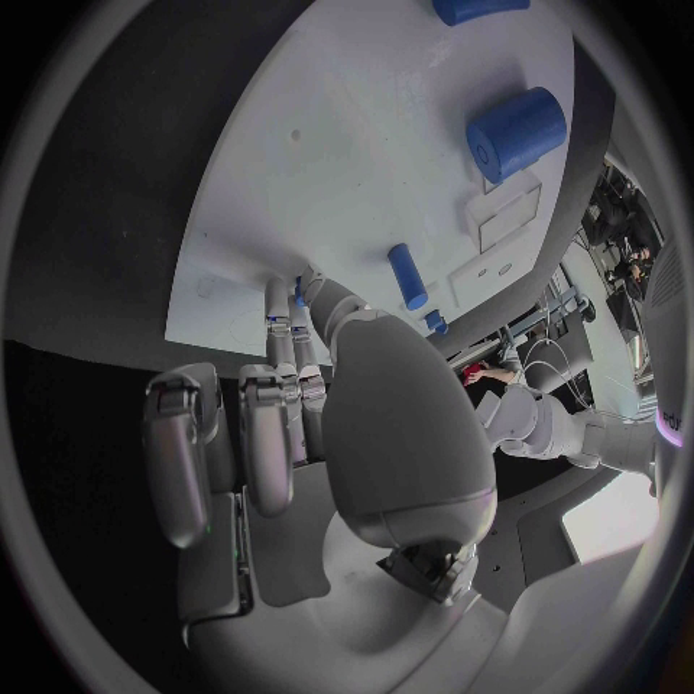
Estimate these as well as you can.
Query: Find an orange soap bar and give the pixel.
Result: I can't spot any orange soap bar.
Query: At which pixel can you see a short peg, and how far away, in cm?
Result: (x=408, y=276), 12 cm
Query: Can you tell me whether the point at (x=320, y=135) or the point at (x=459, y=288) is closer to the camera? Tell me briefly.
Result: The point at (x=320, y=135) is nearer the lens.
Query: How far off is the point at (x=206, y=350) from whoever took this picture? Round it. Tell me briefly.
Result: 18 cm.
